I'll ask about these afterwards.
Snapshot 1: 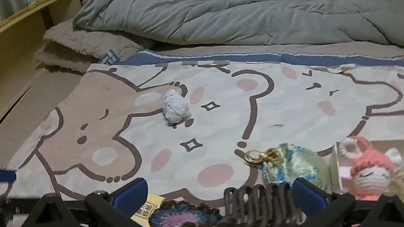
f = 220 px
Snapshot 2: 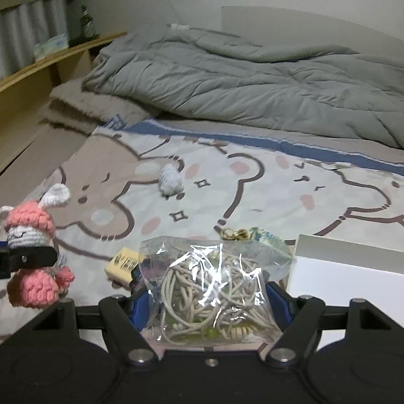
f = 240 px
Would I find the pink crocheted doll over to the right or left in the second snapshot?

left

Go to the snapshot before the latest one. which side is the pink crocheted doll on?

right

